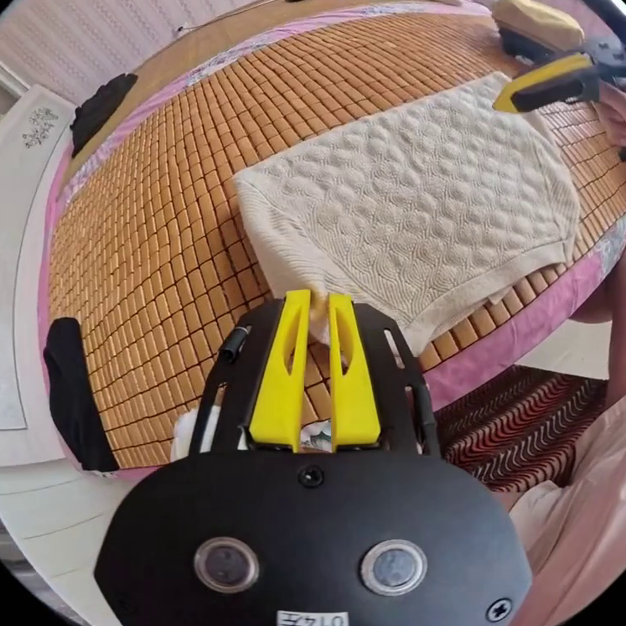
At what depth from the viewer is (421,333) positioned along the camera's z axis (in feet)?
0.76

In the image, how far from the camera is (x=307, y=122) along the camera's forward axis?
30.7 cm

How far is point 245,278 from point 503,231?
33.0 cm

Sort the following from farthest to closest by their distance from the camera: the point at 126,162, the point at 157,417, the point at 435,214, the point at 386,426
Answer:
the point at 126,162 → the point at 157,417 → the point at 435,214 → the point at 386,426

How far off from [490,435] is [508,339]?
243 mm

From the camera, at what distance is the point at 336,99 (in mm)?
303

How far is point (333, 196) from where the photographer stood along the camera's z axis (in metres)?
0.24

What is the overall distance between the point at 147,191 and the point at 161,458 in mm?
492

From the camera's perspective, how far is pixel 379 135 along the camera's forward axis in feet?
0.79

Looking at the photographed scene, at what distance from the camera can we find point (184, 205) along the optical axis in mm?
338

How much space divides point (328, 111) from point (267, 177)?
194 millimetres

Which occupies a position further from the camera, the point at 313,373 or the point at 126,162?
the point at 126,162

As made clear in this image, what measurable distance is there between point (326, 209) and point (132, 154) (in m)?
0.61

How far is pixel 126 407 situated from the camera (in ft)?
1.07

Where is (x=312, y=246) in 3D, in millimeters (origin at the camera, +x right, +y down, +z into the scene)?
(-1, -70, 244)

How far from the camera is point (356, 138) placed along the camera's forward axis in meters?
0.24

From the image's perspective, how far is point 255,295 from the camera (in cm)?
28.7

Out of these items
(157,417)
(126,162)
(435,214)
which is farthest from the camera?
(126,162)

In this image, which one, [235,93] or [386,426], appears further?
[235,93]

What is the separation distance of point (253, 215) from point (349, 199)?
0.11m

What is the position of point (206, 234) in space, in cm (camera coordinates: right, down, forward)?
(-15.9, -11.4, 31.6)

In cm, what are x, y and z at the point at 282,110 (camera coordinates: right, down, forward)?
(-5.8, -36.2, 32.4)

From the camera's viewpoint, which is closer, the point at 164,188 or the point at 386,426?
the point at 386,426
